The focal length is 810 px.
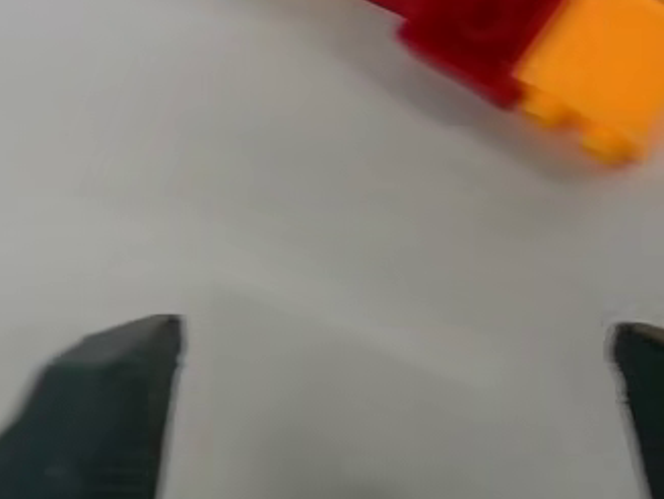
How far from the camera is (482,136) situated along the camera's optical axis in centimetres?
17.0

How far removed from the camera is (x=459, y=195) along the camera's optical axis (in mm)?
156

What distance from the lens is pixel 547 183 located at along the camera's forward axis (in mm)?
161

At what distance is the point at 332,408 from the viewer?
0.12 metres

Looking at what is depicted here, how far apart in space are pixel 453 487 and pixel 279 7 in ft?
0.44

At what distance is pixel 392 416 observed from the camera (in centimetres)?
11.6

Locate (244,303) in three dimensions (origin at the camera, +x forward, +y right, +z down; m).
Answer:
(0.130, -0.014, 0.009)

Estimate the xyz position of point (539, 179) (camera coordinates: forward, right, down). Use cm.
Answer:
(16.1, 4.2, -1.4)

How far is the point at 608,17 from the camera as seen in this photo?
0.18 meters

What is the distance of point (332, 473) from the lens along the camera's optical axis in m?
0.11

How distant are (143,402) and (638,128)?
12.8 cm

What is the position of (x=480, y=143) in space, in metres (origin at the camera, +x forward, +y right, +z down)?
(0.168, 0.031, -0.022)

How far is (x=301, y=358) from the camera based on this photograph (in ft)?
0.40

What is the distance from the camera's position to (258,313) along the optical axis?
128 millimetres
